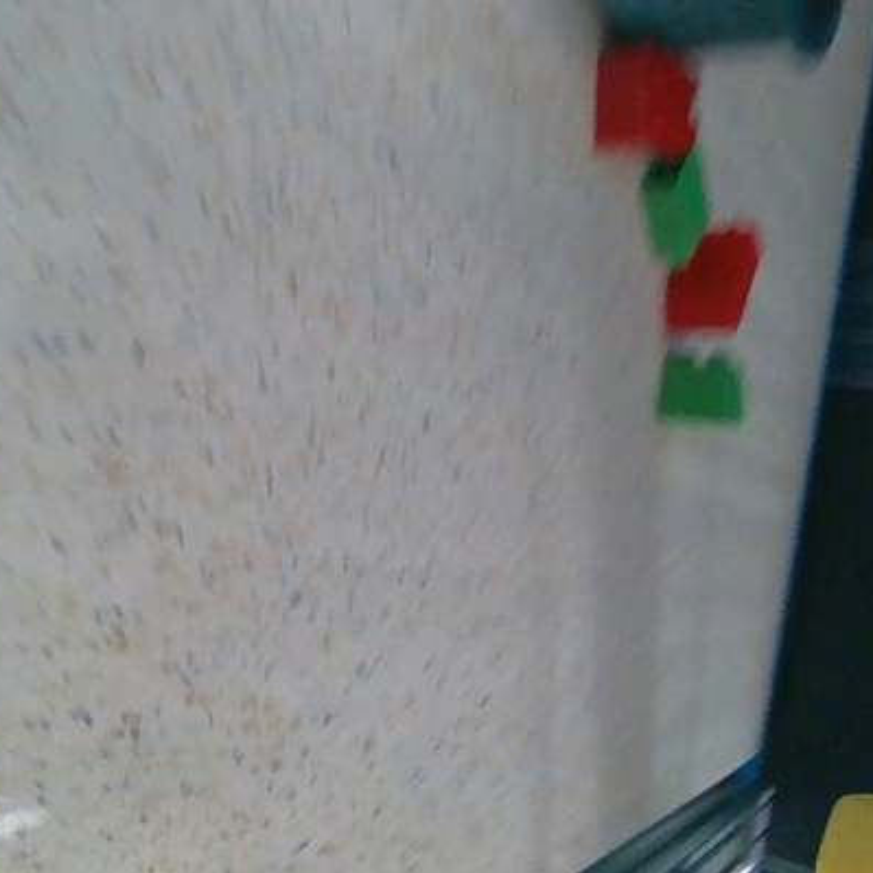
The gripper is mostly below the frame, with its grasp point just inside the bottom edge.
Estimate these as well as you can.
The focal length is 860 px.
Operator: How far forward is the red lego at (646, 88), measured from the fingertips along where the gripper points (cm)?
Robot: 27.3 centimetres
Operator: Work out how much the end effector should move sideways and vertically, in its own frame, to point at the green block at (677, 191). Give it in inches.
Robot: 4.4 inches right, then 1.4 inches up
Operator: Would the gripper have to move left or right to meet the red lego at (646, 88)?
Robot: right
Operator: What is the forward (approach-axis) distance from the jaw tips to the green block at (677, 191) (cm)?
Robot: 30.7 centimetres
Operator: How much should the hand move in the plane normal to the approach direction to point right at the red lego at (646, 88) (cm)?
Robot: 8.6 centimetres right, then 7.4 centimetres up
